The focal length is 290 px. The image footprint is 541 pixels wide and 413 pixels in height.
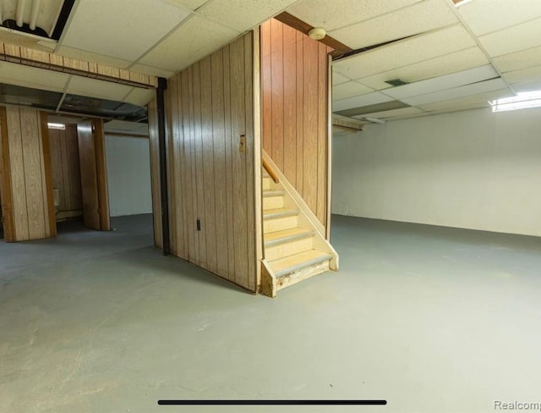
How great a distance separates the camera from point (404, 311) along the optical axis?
2.35m

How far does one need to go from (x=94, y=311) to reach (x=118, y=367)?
2.98ft

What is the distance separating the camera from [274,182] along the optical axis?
3.95m

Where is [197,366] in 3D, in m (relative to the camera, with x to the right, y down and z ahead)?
(-0.42, 0.92, 1.68)

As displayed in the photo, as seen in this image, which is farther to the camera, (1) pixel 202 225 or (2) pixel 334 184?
(2) pixel 334 184

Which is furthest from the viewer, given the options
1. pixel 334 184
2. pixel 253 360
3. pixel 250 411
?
pixel 334 184

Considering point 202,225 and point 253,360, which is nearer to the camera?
point 253,360

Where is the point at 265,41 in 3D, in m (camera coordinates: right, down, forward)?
(-0.08, -2.28, 4.04)

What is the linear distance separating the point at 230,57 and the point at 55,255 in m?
3.60

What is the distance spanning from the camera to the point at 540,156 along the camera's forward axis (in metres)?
5.04

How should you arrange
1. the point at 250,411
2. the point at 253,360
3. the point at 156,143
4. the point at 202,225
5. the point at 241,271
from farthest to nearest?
the point at 156,143 → the point at 202,225 → the point at 241,271 → the point at 253,360 → the point at 250,411

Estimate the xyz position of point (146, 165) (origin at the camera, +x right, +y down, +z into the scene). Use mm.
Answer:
(-3661, -1212, 8617)

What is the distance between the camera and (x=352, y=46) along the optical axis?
9.78ft

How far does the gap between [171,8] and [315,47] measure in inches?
70.2

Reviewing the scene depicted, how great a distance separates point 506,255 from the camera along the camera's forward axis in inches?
156

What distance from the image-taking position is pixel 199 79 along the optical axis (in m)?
3.20

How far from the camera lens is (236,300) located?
2584mm

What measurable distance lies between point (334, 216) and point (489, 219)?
11.0 ft

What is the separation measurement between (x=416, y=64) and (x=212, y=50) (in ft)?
7.70

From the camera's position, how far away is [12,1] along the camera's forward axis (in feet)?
6.82

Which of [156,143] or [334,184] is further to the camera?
[334,184]

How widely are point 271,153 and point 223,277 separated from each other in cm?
184

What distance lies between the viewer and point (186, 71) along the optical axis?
3420 millimetres
